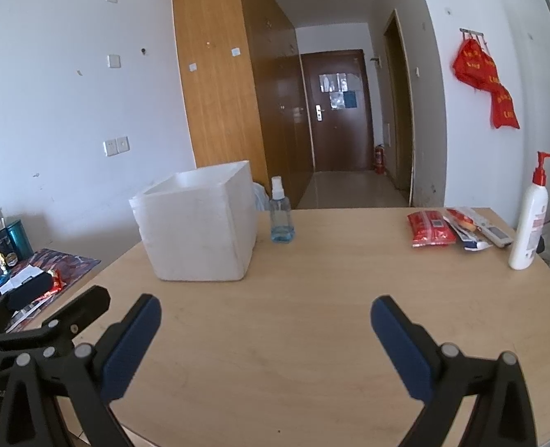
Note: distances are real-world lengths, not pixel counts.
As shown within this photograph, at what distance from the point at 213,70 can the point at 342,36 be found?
286.2 cm

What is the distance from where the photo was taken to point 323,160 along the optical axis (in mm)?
4041

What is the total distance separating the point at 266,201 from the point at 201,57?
120.7 cm

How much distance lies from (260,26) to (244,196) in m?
2.03

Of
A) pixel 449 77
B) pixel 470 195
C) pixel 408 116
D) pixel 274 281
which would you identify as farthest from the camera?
pixel 408 116

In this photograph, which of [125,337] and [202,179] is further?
[202,179]

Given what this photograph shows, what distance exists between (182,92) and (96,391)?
6.720ft

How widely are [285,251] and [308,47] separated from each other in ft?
13.39

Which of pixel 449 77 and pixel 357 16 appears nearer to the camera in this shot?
pixel 449 77

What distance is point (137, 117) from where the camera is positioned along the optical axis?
126.7 centimetres

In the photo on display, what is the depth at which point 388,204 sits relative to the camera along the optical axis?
8.257ft

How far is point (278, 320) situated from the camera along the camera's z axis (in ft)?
1.00

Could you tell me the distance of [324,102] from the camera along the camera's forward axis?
11.987 feet

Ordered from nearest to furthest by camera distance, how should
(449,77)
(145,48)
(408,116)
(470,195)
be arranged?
(449,77) < (145,48) < (470,195) < (408,116)

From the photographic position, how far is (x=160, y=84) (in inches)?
55.85

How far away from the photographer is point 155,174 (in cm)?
147.3

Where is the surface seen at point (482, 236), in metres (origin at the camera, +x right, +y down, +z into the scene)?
(0.419, 0.025, 0.380)

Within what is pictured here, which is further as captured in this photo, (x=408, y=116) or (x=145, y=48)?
(x=408, y=116)

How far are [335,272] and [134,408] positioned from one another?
338 mm

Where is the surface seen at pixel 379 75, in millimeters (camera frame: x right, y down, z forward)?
(1586, -2214, 3081)

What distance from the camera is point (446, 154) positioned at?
131.2cm

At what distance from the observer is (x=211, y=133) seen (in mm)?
1769

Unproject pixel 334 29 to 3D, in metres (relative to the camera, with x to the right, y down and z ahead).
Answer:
(0.991, -3.090, 3.073)
